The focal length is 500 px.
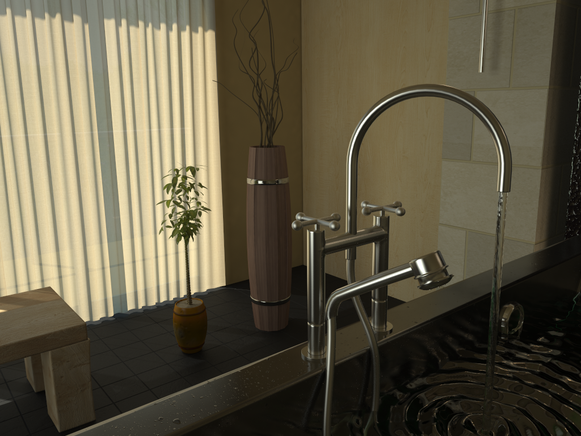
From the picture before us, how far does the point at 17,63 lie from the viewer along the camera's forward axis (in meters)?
2.39

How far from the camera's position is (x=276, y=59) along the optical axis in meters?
3.36

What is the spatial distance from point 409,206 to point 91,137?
5.91 feet

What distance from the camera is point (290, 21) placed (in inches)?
133

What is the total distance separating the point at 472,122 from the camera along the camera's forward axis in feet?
7.19

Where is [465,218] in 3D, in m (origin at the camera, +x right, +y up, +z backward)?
(0.80, -0.04, -2.29)

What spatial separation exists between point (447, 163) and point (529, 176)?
383mm

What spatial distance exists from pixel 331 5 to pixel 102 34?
142cm

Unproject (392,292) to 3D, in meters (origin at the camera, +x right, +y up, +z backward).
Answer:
(0.63, -0.51, -3.13)

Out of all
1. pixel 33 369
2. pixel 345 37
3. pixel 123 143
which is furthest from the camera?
pixel 345 37

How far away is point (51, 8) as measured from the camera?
244cm

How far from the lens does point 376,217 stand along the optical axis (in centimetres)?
93

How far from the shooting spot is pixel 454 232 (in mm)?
2339

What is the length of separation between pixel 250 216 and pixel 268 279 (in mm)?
342

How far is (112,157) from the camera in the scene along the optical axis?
2.73m

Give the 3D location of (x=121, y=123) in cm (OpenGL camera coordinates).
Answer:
(-92, 47, -275)

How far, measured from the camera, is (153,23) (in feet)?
9.07

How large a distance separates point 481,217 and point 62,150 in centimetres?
207

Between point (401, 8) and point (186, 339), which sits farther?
point (401, 8)

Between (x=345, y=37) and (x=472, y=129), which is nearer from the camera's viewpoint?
(x=472, y=129)

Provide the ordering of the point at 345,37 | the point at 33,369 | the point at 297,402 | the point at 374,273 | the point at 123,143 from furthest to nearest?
the point at 345,37 → the point at 123,143 → the point at 33,369 → the point at 374,273 → the point at 297,402

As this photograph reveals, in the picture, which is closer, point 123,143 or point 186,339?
point 186,339

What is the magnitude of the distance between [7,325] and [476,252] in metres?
1.94
